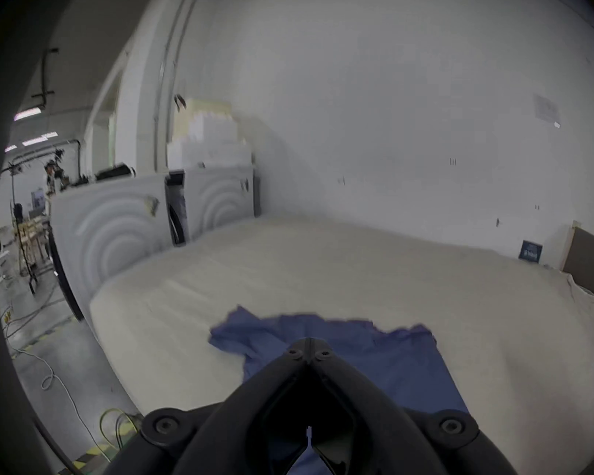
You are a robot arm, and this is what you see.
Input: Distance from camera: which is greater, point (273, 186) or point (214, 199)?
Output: Looks like point (273, 186).
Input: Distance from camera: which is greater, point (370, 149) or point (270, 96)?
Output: Looks like point (270, 96).
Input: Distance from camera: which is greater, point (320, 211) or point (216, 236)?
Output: Looks like point (320, 211).
